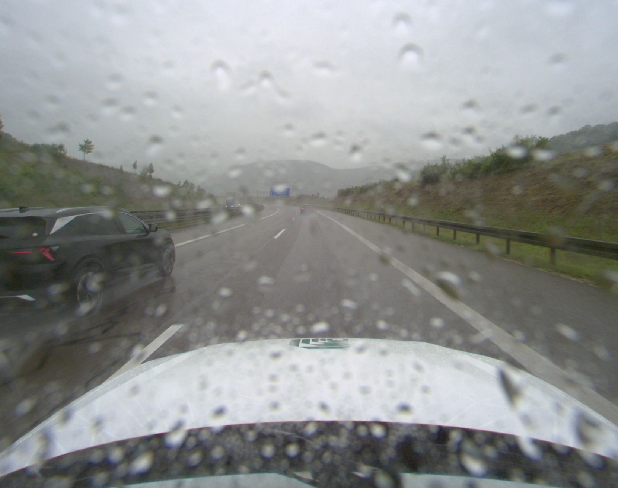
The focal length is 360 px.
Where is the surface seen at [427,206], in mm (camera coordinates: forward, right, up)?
(32041, 10731, 3403)

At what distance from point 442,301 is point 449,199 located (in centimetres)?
2594

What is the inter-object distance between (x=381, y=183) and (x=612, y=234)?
5820 cm

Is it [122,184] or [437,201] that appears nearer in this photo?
[437,201]

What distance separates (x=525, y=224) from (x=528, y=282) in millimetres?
11267

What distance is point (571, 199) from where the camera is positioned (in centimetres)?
1547

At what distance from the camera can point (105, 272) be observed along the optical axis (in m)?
5.29

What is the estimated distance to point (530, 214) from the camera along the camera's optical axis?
659 inches

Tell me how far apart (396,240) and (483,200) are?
38.6 feet

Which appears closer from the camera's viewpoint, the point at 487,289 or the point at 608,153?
the point at 487,289

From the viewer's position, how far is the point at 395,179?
60.6 m

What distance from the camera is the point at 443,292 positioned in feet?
20.2

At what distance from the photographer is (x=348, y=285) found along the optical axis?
689 cm

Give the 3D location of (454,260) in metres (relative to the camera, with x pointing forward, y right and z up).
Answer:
(9.48, 3.80, -0.39)

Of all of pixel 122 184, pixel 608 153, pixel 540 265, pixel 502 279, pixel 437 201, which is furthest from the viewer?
pixel 122 184

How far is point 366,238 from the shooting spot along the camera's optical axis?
15362mm

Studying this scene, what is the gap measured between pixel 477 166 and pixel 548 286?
1085 inches

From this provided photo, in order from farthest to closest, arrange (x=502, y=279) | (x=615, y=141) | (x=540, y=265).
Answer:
(x=615, y=141), (x=540, y=265), (x=502, y=279)

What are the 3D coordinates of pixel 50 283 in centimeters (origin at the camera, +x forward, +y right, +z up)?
(421, -292, -42)

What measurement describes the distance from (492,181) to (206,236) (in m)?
20.5

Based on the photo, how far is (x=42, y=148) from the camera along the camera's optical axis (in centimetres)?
7035

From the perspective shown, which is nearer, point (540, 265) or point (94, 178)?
point (540, 265)

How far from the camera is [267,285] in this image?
6.97 meters
